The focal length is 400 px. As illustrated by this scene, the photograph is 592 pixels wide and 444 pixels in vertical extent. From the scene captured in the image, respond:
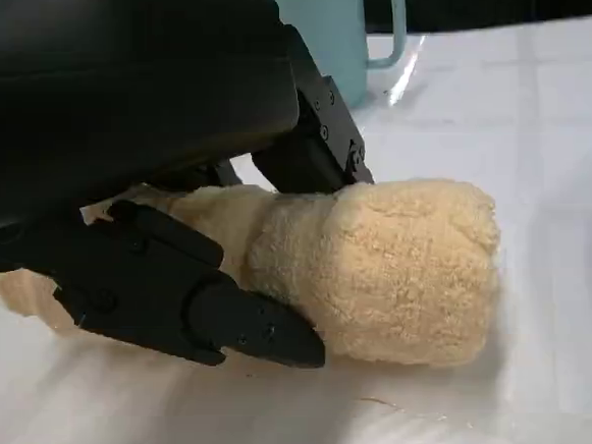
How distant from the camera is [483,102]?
269mm

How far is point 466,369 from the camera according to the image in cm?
13.2

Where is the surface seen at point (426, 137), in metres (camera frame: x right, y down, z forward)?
(0.082, -0.053, 0.251)

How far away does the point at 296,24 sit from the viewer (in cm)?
25.0

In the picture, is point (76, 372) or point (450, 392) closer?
point (450, 392)

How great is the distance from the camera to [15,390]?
17.3 cm

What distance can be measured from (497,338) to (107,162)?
0.134 meters

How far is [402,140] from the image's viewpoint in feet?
0.843

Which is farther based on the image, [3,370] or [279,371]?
[3,370]

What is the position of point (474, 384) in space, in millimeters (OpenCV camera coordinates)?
(58, 53, 127)

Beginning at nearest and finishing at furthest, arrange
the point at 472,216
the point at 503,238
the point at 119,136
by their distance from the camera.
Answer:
the point at 119,136
the point at 472,216
the point at 503,238

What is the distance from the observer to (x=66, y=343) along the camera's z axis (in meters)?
0.189

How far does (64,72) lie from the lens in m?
0.058

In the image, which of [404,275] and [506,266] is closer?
[404,275]

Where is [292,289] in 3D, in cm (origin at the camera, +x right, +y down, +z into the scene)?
(-0.1, 2.0, 12.0)

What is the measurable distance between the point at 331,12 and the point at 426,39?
175 mm

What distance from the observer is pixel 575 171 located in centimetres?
19.5

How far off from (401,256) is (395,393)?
2.09 inches

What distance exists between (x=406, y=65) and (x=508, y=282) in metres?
0.254

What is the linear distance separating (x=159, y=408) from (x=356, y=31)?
0.248 meters

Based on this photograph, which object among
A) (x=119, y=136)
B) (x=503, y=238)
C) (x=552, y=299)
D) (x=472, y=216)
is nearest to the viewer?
(x=119, y=136)

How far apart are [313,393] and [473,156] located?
160mm

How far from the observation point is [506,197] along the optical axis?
0.193 m
